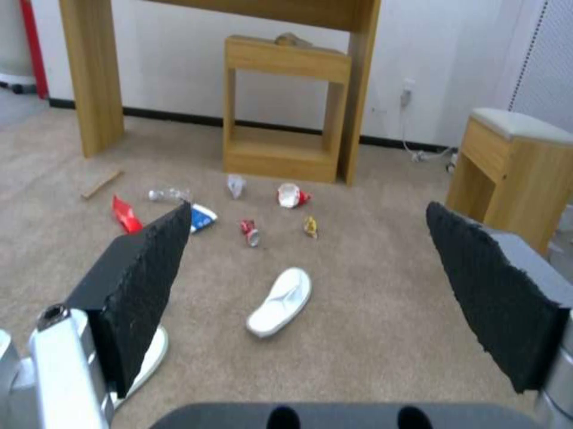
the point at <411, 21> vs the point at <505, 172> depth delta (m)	0.9
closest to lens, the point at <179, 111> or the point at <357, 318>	point at <357, 318>
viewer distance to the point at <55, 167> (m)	1.3
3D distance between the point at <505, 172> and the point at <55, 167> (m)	1.8
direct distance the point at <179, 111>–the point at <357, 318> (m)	1.7
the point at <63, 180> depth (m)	1.2
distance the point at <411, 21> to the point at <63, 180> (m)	2.1
